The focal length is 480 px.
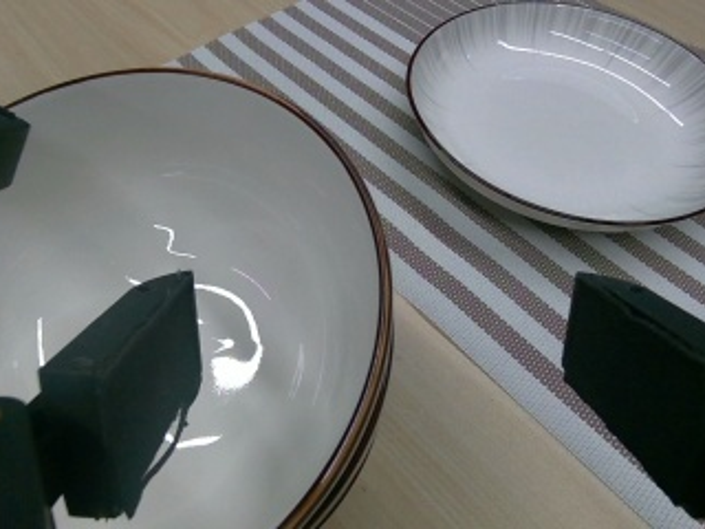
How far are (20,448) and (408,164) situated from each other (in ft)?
0.809

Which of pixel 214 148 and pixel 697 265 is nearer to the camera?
pixel 214 148

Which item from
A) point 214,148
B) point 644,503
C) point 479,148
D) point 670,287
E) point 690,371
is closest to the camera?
point 690,371

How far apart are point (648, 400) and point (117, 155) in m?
0.137

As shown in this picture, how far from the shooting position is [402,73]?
12.52 inches

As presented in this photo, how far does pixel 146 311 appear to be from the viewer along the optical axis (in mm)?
71

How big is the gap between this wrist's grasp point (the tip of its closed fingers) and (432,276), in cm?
12.7

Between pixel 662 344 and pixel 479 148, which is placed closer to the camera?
pixel 662 344

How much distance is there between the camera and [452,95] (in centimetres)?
29.4

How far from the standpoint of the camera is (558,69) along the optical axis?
0.313 metres

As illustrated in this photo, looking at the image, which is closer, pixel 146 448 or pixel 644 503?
pixel 146 448

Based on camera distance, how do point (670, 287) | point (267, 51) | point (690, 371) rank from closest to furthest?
point (690, 371), point (670, 287), point (267, 51)

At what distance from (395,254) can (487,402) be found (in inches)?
3.22

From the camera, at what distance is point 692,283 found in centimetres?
23.9

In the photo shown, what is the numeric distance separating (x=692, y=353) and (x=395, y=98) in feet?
0.879

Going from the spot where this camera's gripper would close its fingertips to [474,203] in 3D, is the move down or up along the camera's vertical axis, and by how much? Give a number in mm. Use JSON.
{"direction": "up", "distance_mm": 39}

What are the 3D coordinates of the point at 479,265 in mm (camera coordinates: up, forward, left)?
(-1, 240, -63)

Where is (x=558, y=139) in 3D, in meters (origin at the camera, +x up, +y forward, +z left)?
(0.073, 0.281, -0.120)

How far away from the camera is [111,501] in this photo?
0.062 m

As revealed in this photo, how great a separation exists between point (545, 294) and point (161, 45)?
0.972 ft

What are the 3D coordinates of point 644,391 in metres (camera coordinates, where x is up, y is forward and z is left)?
(-0.019, 0.073, -0.044)

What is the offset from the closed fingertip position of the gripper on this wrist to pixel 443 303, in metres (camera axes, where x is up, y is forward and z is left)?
(-0.012, 0.115, -0.037)

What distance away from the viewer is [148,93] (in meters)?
0.119

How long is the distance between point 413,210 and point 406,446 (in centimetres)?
12.0

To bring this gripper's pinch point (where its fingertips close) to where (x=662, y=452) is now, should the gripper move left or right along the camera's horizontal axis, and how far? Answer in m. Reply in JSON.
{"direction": "right", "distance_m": 0.039}

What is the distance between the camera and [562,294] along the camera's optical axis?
0.233m

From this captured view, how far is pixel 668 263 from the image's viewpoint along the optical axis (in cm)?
24.5
